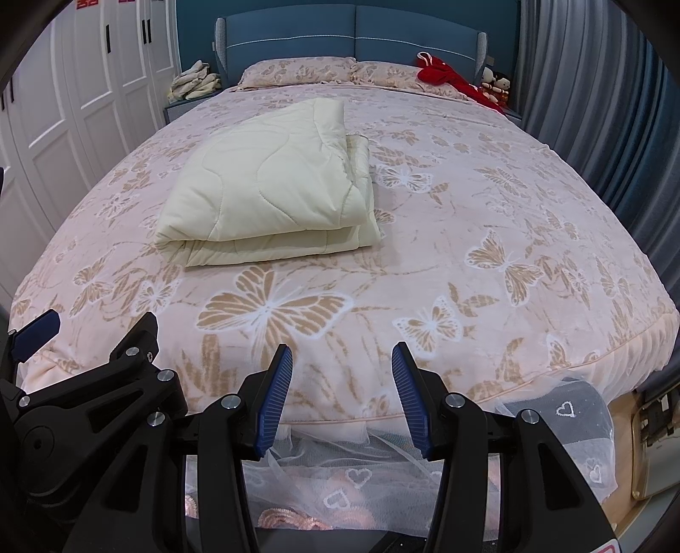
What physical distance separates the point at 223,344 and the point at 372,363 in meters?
0.141

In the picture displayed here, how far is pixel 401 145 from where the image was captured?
54.7 centimetres

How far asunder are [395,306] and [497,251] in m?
0.189

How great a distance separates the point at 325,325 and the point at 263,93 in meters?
1.299

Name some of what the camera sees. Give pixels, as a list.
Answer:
- lace skirt [340, 481]

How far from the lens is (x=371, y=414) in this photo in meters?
0.205

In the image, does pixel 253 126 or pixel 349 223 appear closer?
pixel 349 223

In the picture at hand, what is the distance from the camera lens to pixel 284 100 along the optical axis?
0.861 m

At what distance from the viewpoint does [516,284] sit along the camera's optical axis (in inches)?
11.30

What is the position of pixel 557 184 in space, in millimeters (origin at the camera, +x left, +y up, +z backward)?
(-642, 303, -544)

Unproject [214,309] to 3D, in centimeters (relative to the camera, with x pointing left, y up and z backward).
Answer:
(13.3, -2.4, -25.2)

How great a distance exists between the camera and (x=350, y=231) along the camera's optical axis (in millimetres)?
287

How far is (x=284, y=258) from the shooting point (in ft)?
0.963

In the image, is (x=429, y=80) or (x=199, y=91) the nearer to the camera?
(x=429, y=80)

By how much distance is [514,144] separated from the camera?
724 mm

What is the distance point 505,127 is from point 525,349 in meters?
1.180

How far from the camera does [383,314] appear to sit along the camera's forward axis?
0.259m

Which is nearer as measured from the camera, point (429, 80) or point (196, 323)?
point (196, 323)
